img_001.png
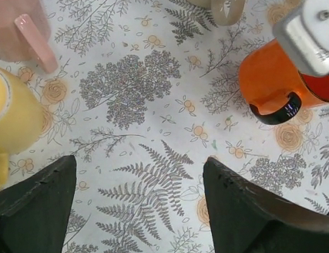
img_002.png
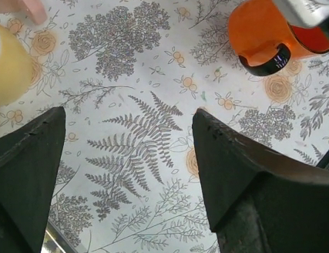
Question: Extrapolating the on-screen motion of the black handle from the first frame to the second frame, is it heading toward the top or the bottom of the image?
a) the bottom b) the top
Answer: b) the top

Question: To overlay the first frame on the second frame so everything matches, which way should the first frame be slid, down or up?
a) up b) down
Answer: a) up

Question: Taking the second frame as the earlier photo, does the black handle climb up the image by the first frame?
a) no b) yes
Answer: a) no

